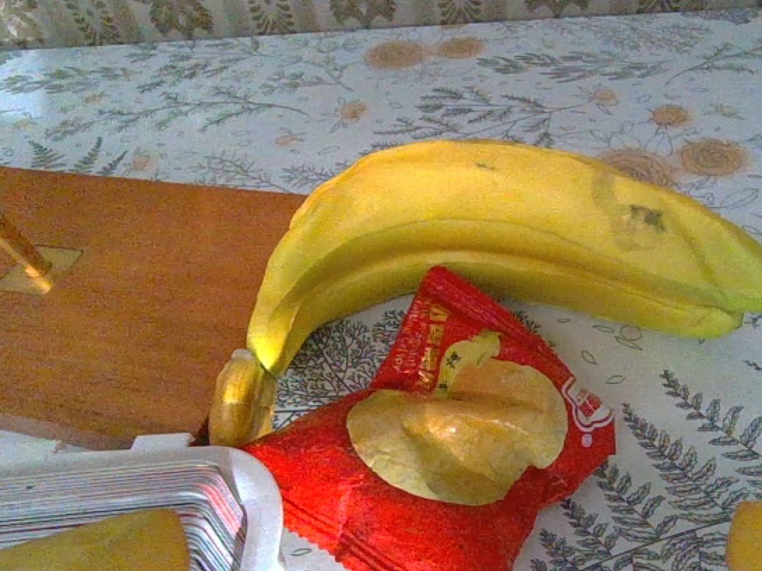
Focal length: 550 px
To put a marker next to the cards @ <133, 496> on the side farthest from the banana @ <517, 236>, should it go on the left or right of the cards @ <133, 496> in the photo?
Left.
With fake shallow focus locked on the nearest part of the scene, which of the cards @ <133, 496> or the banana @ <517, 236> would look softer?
The banana.
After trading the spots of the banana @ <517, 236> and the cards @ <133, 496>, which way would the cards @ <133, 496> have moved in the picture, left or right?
Right.
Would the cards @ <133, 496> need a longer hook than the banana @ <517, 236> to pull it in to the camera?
No.
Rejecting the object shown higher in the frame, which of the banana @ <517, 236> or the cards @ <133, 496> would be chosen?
The cards.
